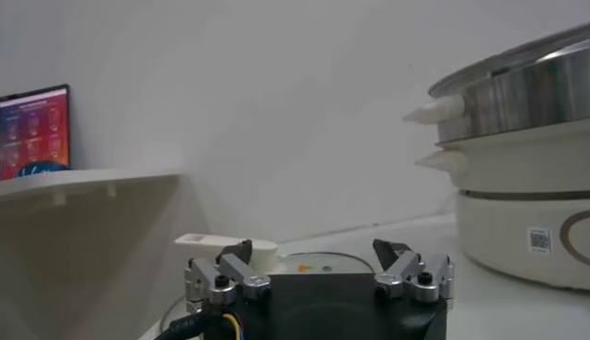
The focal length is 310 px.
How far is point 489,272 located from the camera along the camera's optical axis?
34.1cm

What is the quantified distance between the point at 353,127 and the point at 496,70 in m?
0.387

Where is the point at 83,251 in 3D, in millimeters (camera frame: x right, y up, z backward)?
(-503, -192, -721)

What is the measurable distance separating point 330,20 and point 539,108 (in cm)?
50.1

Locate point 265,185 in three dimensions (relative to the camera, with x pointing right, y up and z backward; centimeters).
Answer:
(-6.6, -3.6, -68.8)

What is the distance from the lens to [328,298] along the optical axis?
0.151 m

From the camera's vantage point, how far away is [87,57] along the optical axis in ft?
2.305

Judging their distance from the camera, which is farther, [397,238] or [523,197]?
[397,238]

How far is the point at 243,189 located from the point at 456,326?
51.0 cm

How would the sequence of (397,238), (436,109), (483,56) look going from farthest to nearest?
(483,56) > (397,238) > (436,109)

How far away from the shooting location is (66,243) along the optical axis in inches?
28.45

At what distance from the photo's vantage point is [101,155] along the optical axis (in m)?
0.710

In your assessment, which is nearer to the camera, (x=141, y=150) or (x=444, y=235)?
(x=444, y=235)

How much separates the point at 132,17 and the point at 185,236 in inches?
21.70

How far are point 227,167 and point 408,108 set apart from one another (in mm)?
420

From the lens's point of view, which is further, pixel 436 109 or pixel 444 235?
pixel 444 235

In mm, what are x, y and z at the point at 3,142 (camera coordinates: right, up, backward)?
(-644, 61, -675)

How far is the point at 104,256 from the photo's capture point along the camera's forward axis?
0.719 m

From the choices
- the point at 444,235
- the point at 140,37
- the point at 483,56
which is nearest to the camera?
the point at 444,235

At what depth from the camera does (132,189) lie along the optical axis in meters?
0.705

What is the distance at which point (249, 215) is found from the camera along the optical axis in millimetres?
694

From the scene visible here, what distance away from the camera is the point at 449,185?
2.152ft

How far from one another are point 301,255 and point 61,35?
2.408 ft
